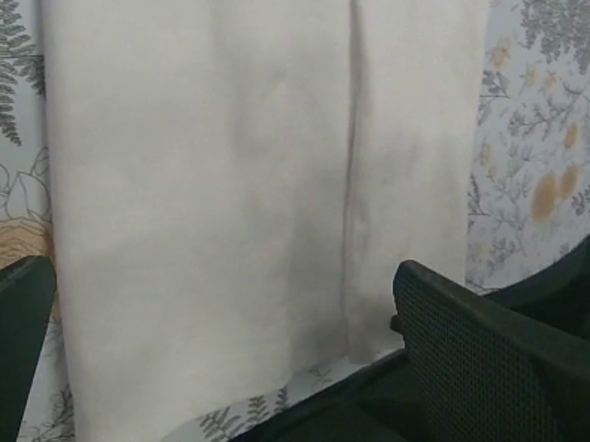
Of the two, the surface at 560,57 and the surface at 528,302, the one nearest the camera is the surface at 528,302.
Between the surface at 528,302 and the surface at 578,18, the distance is 282 millimetres.
Measured from the camera, the surface at 172,263 is 240 millimetres away.
Between the surface at 224,365 and the surface at 562,351, the nearer to the camera turns out to be the surface at 562,351.
The distance between the camera and the surface at 0,208 comes out to 185 millimetres.
The depth of the surface at 578,18 is 449 millimetres.
The estimated distance from the surface at 562,351 to the surface at 0,208 is 167 millimetres.
